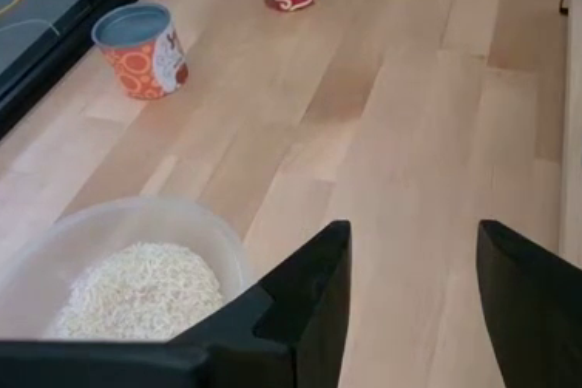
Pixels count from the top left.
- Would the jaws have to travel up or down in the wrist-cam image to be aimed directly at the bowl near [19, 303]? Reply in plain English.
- Down from the camera's view.
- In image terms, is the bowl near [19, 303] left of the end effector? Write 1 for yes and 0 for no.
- 1
